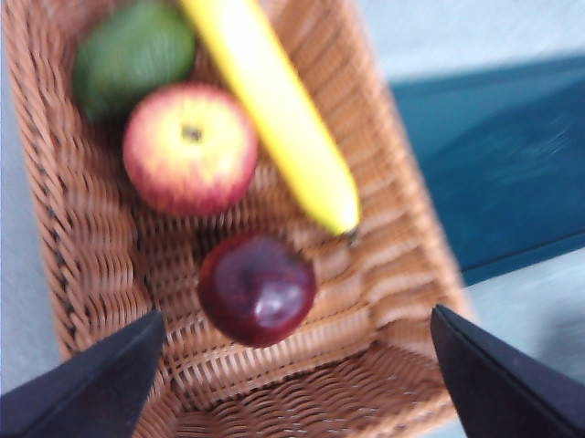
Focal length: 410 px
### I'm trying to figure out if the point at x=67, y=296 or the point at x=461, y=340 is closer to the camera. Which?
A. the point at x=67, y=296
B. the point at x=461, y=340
B.

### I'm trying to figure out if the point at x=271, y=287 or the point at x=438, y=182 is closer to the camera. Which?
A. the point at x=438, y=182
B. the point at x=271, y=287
B.

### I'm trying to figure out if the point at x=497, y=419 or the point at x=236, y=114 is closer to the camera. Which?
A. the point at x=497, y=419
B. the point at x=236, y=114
A.

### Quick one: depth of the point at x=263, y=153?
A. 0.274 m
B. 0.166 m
A.

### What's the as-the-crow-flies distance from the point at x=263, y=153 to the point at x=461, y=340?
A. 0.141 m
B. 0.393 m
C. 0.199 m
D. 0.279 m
C.

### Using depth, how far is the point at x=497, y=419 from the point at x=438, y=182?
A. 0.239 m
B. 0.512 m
A.

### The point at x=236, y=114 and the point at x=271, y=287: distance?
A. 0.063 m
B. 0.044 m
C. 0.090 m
C.

